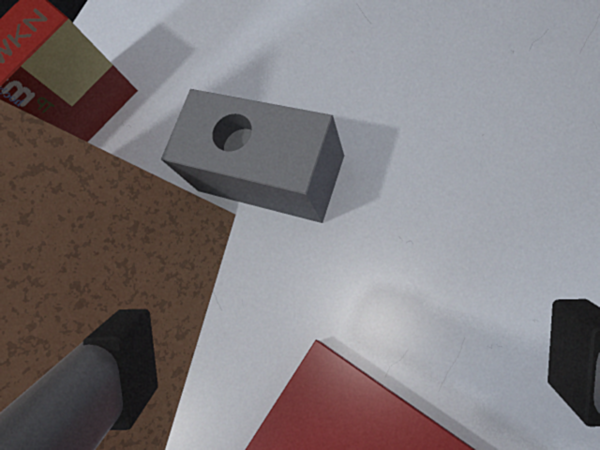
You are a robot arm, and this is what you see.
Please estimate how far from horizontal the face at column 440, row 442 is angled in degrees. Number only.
0
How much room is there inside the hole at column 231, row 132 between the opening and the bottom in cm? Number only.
1.3
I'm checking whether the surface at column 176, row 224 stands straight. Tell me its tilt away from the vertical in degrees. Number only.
28
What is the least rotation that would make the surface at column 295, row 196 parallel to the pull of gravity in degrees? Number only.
1
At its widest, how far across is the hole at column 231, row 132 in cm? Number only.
1.7
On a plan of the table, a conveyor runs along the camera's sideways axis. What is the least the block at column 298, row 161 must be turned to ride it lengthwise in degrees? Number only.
18
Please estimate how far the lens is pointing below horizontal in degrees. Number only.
69
